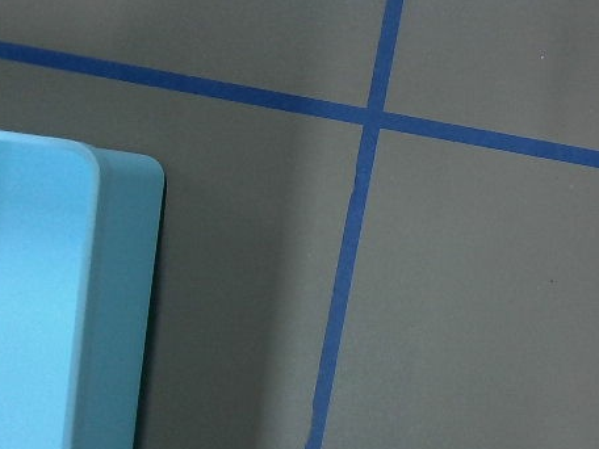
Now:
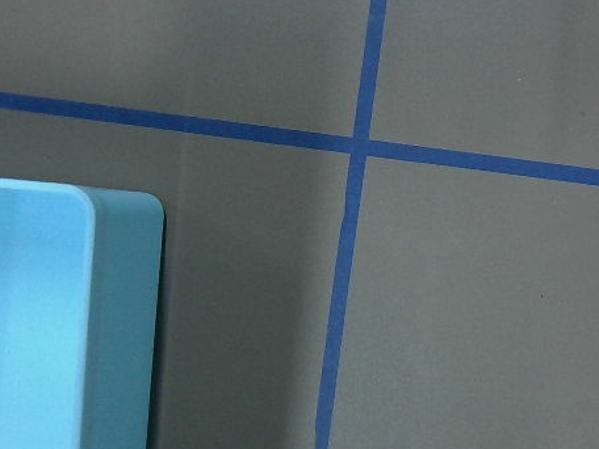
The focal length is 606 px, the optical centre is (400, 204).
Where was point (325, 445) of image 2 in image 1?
[322, 424]
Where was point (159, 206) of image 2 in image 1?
[160, 170]
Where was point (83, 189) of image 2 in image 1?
[88, 147]
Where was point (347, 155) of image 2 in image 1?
[360, 126]
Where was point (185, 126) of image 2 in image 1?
[190, 87]
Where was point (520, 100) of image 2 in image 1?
[542, 78]
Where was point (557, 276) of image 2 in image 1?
[568, 261]
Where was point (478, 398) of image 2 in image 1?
[481, 381]
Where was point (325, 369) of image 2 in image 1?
[325, 346]
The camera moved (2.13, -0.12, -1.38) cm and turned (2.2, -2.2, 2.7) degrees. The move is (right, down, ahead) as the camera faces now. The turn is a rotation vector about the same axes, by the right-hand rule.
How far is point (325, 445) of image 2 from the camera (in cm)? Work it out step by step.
In image 1: (322, 424)
Lens distortion: small
Corrected for the turn = (322, 424) rotated by (-2.2, 2.2, -2.7) degrees = (356, 453)
Disparity in x = 356 - 325 = 31 px
Pixels from centre = 356 - 400 = -44 px
Depth = (focal length × move right - pixels from centre × move ahead) / disparity = (606 × 2.13 - (-44) × (-1.38)) / 31 = (1290.78 - 60.72) / 31 = 1230.06 / 31 = 39.7 cm
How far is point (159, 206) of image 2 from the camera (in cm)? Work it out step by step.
In image 1: (160, 170)
Lens distortion: small
Corrected for the turn = (160, 170) rotated by (-2.2, 2.2, -2.7) degrees = (186, 204)
Disparity in x = 186 - 159 = 27 px
Pixels from centre = 186 - 400 = -214 px
Depth = (focal length × move right - pixels from centre × move ahead) / disparity = (606 × 2.13 - (-214) × (-1.38)) / 27 = (1290.78 - 295.32) / 27 = 995.46 / 27 = 36.9 cm
